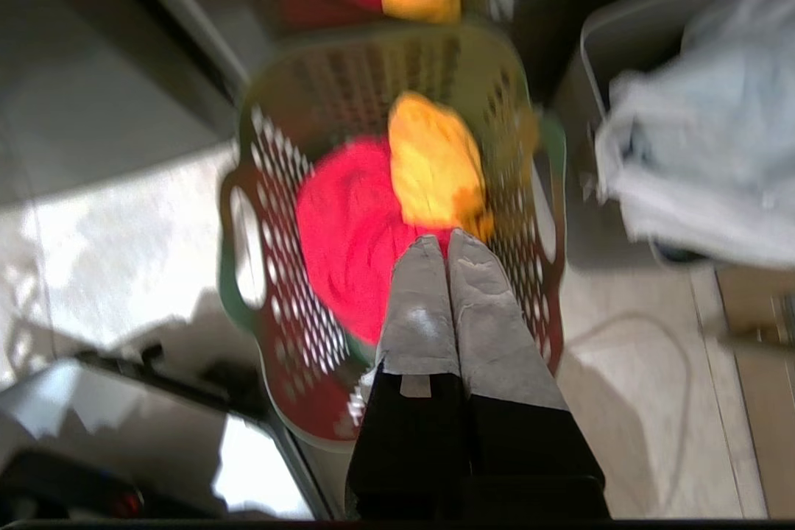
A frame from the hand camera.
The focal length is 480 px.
Hey, how wide's the yellow cloth at (437,181)? Use inches.
=> 4.5
Along the viewing direction, how far away is the yellow cloth at (437,181)? Use inches.
=> 23.3
Checking: how far is the red cloth at (355,234) from the basket at (323,94)? Use inches.
=> 6.4
How long does the yellow cloth at (437,181) measure from end to end? Use inches.
=> 6.3
Depth reading at the basket? Use inches.
=> 20.3
